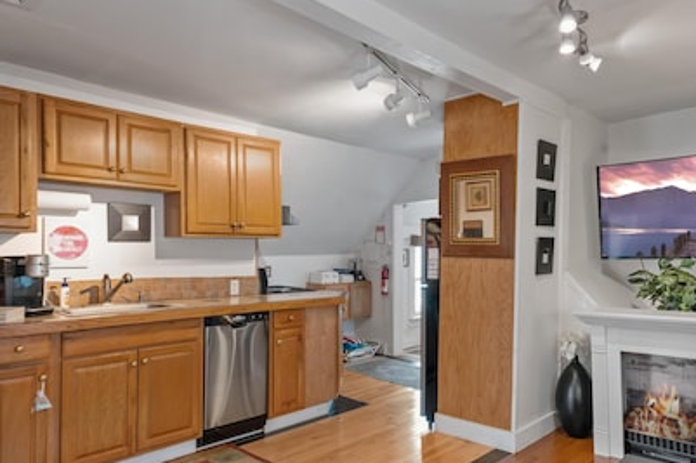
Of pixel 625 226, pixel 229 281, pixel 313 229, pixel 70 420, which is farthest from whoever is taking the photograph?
pixel 313 229

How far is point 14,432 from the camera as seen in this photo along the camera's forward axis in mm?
2769

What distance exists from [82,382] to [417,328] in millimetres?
4111

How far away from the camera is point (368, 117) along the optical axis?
4108mm

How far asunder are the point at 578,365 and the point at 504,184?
1384 millimetres

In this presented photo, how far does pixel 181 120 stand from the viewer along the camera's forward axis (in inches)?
160

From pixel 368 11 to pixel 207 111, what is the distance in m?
2.23

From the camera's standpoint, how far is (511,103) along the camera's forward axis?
3.26m

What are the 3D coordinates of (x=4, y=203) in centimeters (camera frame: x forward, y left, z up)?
(314, 186, 14)

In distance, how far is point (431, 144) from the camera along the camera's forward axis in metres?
5.03

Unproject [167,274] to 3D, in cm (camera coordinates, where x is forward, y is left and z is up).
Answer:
(412, 133, -34)

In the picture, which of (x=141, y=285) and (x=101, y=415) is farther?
(x=141, y=285)

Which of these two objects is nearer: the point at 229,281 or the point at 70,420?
the point at 70,420

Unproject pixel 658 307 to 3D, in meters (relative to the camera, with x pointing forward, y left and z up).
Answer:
(3.20, -2.09, -0.51)

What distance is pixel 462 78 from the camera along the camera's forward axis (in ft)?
9.29

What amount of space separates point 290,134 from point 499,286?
2.38 metres

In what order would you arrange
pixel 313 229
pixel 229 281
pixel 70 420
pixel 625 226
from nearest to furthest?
pixel 70 420
pixel 625 226
pixel 229 281
pixel 313 229

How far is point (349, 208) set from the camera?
229 inches

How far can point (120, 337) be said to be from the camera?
313 centimetres

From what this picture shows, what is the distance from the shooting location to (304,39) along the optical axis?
272cm

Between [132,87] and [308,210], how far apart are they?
222 centimetres

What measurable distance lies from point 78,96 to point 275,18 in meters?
1.76

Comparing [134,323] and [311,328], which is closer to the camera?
[134,323]
